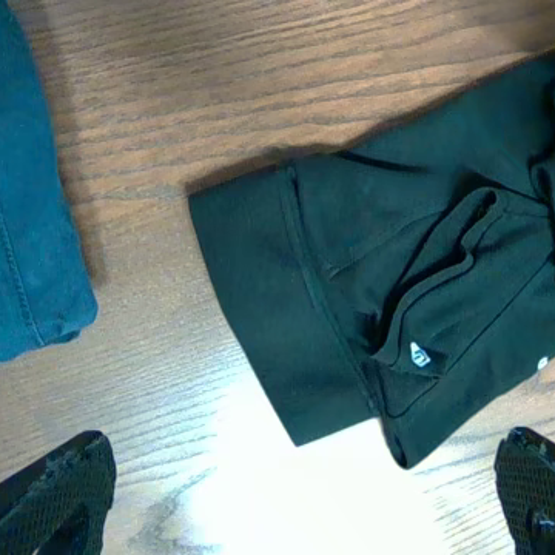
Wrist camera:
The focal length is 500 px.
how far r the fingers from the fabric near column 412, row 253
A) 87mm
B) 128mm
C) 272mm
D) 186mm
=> C
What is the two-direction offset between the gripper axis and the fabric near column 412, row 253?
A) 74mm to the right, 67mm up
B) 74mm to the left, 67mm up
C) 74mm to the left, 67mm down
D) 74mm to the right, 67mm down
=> D
